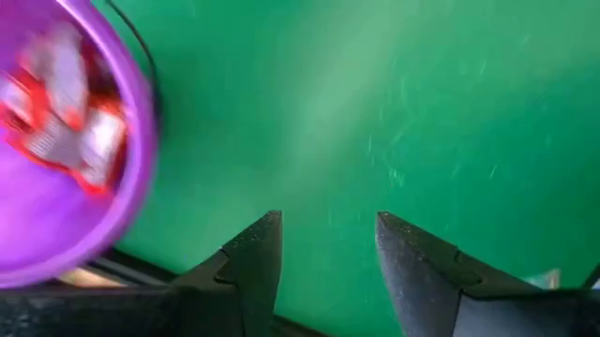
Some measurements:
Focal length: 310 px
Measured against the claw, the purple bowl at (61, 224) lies left.
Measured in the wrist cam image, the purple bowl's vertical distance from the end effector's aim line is 5 centimetres down.
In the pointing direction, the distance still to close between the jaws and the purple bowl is 8 centimetres.
